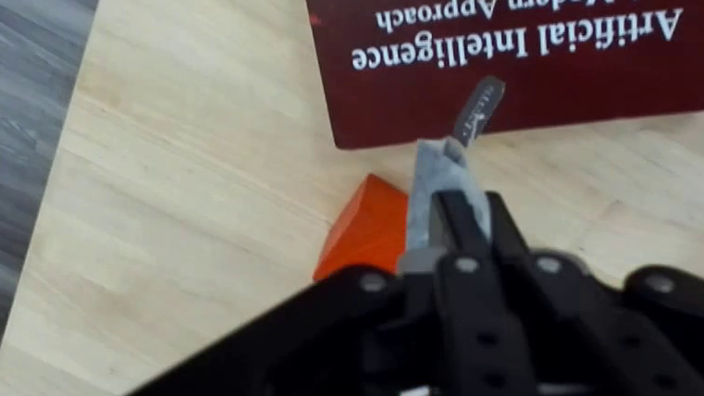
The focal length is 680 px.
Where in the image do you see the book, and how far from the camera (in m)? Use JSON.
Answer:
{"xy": [390, 108], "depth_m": 0.335}

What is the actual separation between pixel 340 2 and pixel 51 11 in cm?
117.8

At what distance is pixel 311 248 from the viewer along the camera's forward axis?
418 millimetres

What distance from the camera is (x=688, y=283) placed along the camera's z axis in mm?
121

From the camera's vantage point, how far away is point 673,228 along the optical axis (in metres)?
0.378

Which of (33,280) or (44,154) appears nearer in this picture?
(33,280)

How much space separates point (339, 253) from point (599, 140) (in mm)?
151

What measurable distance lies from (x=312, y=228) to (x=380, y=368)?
289 mm

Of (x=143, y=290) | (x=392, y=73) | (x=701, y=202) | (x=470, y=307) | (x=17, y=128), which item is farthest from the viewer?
(x=17, y=128)

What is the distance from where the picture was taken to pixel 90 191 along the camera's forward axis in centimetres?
42.4

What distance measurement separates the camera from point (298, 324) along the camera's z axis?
0.359 feet

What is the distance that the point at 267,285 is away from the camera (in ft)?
1.423

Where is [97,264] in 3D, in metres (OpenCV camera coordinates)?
(-0.167, 0.043, 0.447)

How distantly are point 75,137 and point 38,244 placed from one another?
8.7 centimetres

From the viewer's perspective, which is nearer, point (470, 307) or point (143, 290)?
point (470, 307)

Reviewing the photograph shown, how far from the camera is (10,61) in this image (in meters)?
1.363

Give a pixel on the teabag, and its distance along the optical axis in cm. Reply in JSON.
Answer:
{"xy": [433, 175], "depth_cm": 18.3}

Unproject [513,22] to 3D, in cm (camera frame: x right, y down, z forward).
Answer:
(7.4, -8.1, 30.9)

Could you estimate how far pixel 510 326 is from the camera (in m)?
0.103
